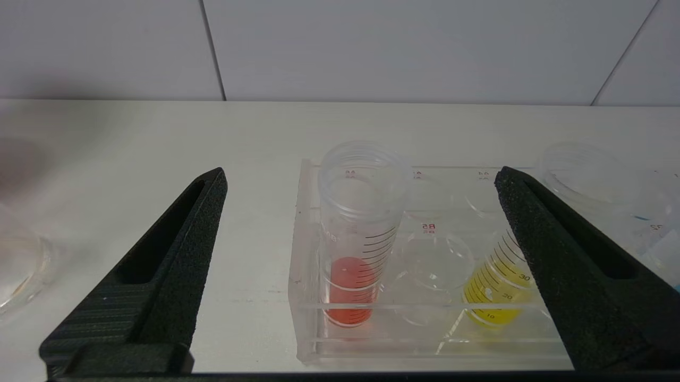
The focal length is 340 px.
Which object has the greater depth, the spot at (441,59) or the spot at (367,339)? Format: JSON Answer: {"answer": "spot at (441,59)"}
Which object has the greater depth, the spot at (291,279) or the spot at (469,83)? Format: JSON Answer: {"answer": "spot at (469,83)"}
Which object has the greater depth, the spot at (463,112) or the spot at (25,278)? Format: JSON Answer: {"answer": "spot at (463,112)"}
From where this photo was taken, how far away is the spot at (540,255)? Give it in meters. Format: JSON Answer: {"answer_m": 0.091}
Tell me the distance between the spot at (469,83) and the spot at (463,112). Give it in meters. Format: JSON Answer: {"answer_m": 0.030}
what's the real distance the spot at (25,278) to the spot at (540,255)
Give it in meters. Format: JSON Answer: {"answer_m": 0.285}
